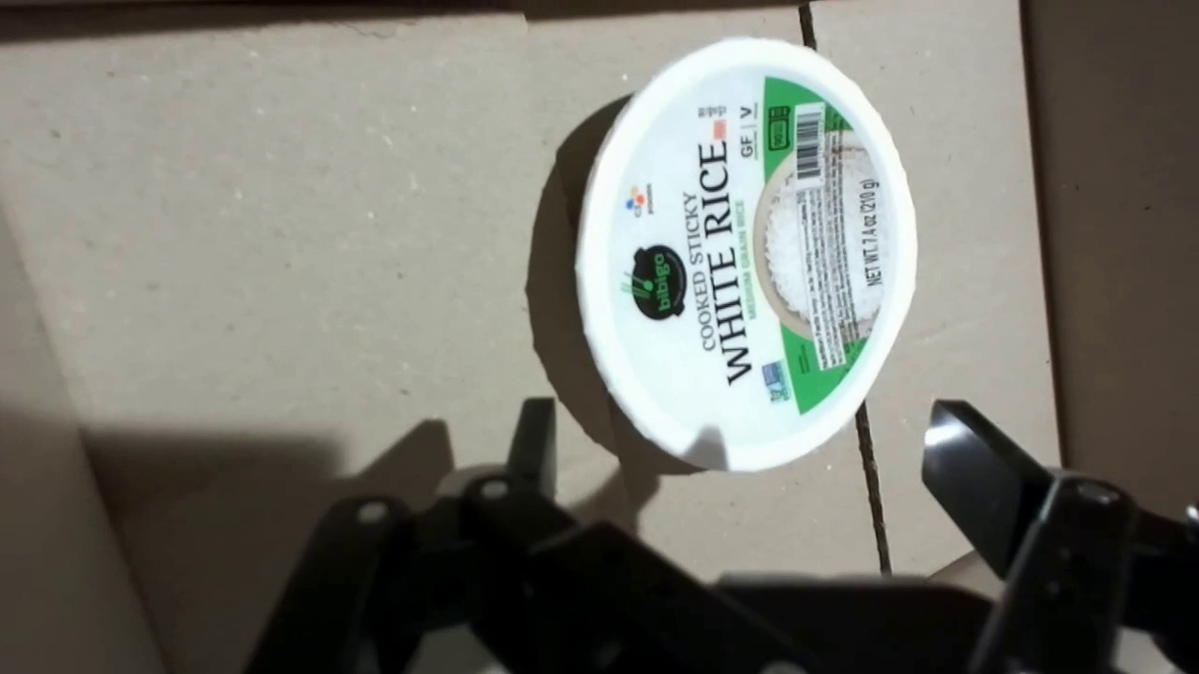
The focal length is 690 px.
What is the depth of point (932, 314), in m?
0.30
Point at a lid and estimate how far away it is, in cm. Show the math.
Position in the image: (747, 260)
Edges: (723, 469), (770, 40)
Span in pixels = √((770 − 723)² + (469 − 40)²) = 432 px
True span ≈ 13.6 cm
Distance = focal length × true span / span in pixels = 690 × 13.6 / 432 = 21.7 cm
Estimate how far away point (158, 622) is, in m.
0.17
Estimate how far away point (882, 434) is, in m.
0.29
